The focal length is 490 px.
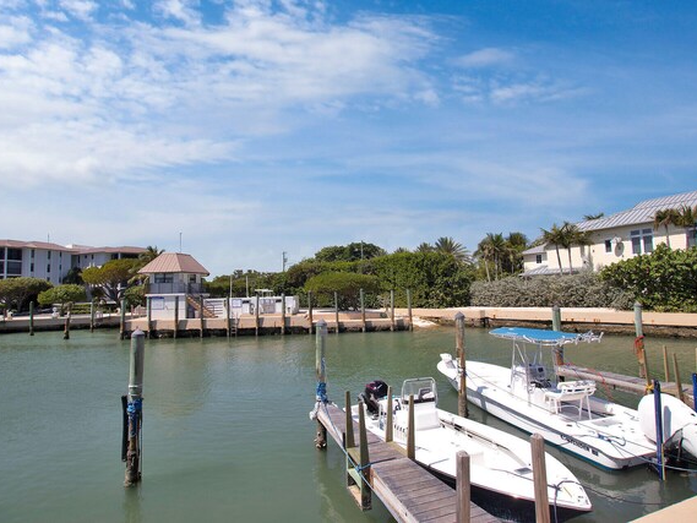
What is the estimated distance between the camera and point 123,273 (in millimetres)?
63356

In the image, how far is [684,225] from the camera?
3791 cm

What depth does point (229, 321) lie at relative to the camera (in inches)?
1546

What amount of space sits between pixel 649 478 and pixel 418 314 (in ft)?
125

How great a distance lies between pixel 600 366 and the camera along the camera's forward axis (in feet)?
75.3

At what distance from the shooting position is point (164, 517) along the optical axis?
30.9 ft

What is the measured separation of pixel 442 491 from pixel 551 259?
160 feet

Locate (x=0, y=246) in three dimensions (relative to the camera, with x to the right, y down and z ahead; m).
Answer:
(-56.14, -2.33, 77.82)

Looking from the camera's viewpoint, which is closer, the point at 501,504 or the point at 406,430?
the point at 501,504

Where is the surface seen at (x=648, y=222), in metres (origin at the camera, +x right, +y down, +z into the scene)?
(25.40, -3.30, 41.81)

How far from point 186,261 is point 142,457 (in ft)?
115

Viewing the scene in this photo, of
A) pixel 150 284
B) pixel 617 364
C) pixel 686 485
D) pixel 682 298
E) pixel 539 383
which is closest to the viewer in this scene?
pixel 686 485

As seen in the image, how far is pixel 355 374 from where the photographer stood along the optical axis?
2263cm

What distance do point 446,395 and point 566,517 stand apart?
396 inches

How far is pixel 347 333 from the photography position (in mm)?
40251

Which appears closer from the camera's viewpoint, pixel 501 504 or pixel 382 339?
pixel 501 504

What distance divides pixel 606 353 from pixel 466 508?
2461 cm

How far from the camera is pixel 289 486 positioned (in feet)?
34.9

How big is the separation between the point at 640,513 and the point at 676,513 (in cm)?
351

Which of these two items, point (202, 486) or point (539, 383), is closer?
point (202, 486)

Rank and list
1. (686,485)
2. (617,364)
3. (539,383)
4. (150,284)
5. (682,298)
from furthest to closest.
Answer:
(150,284) → (682,298) → (617,364) → (539,383) → (686,485)

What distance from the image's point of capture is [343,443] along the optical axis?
10.7 metres

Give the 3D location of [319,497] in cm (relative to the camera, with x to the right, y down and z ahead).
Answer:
(-62, 492, 1014)
